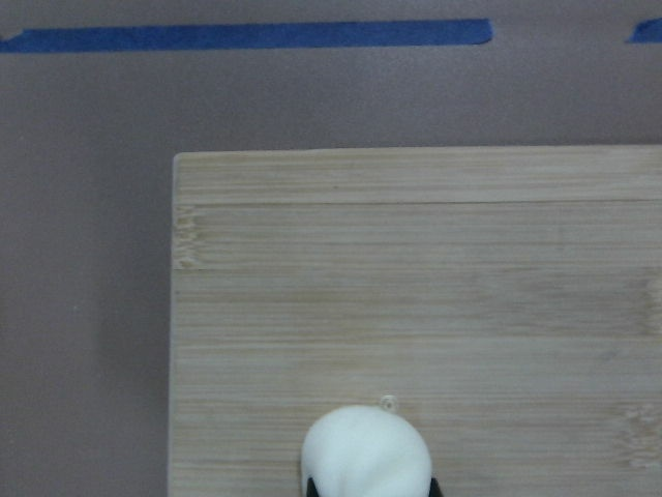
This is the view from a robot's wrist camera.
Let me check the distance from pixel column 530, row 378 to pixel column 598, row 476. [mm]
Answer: The distance is about 39 mm.
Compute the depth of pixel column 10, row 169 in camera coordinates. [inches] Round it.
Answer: I'd say 7 in.
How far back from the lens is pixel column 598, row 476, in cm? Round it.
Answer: 16 cm from the camera.
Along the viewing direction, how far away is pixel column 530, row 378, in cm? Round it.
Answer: Its depth is about 16 cm.
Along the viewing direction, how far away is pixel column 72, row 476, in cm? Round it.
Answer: Somewhere near 18 cm.
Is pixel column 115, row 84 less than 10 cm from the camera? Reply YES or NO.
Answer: NO
